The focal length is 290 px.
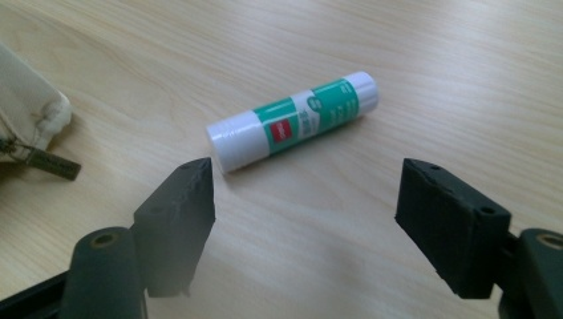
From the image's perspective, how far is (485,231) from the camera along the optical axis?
6.5cm

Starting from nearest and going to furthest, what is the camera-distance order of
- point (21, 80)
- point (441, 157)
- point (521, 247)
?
point (521, 247) < point (21, 80) < point (441, 157)

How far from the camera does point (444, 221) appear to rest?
0.248 feet

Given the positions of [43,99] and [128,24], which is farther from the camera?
[128,24]

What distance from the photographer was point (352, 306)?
0.414ft

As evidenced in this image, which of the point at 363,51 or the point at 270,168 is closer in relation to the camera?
the point at 270,168

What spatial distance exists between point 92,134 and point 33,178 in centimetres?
3.5

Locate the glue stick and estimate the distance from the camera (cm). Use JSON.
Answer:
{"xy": [292, 120], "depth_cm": 14.8}

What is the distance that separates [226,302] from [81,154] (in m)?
0.113

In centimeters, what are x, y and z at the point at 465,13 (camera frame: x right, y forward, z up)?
(16.0, 24.9, 12.6)

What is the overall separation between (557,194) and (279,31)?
0.675 ft

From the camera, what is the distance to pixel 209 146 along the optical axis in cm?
16.6

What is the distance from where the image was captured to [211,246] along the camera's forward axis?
0.448 feet

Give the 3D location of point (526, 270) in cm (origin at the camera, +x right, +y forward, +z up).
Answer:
(4.9, 5.8, -2.2)

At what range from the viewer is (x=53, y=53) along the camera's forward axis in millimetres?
200

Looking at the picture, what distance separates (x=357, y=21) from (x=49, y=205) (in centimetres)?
24.2

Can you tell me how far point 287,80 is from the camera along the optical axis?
196 mm

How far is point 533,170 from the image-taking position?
0.168 m
